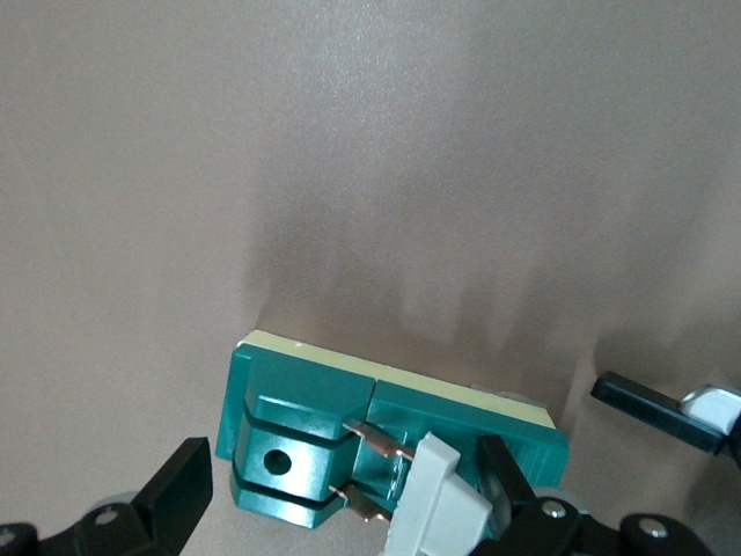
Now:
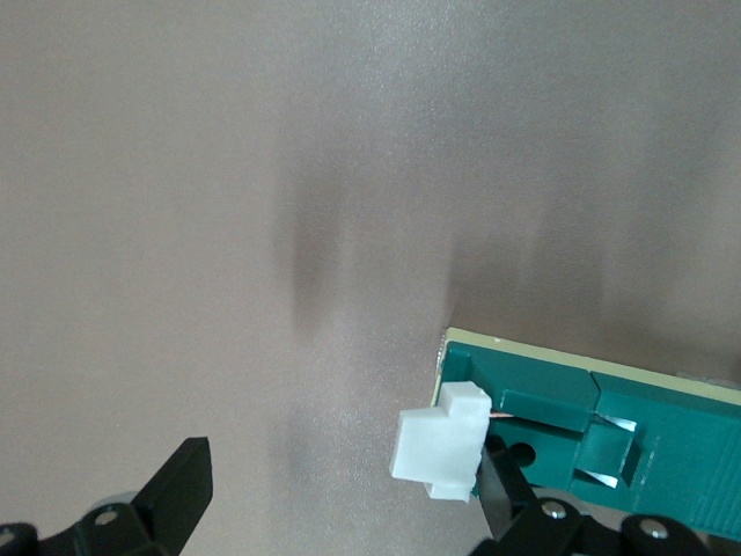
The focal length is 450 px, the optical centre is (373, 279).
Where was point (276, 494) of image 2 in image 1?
[82, 501]
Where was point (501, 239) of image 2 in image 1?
[307, 242]
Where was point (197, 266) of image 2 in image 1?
[1, 253]
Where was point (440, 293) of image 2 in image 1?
[248, 295]
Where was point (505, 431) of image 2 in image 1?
[263, 438]
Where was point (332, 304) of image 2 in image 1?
[141, 300]
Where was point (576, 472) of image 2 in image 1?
[339, 482]
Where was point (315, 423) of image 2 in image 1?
[123, 425]
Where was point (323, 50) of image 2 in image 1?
[133, 35]
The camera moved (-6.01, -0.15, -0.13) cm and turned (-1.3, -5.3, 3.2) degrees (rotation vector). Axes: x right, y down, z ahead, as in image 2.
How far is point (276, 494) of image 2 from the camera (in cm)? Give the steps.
Match in image 1: (82, 501)
Lens distortion: small
With the camera's turn undone = (82, 501) rotated by (1.3, 5.3, -3.2) degrees = (152, 491)
Shift in x = 152 - 276 = -124 px
Pixels from centre = 152 - 373 = -221 px
Depth = (focal length × move right - pixels from centre × move ahead) / shift = (450 × (-6.01) - (-221) × (-0.13)) / (-124) = (-2704.5 - 28.73) / (-124) = -2733.23 / (-124) = 22.0 cm
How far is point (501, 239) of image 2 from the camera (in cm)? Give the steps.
Match in image 1: (307, 242)
Lens distortion: small
With the camera's turn undone = (307, 242) rotated by (1.3, 5.3, -3.2) degrees = (347, 235)
Shift in x = 347 - 501 = -154 px
Pixels from centre = 347 - 373 = -26 px
Depth = (focal length × move right - pixels from centre × move ahead) / shift = (450 × (-6.01) - (-26) × (-0.13)) / (-154) = (-2704.5 - 3.38) / (-154) = -2707.88 / (-154) = 17.6 cm
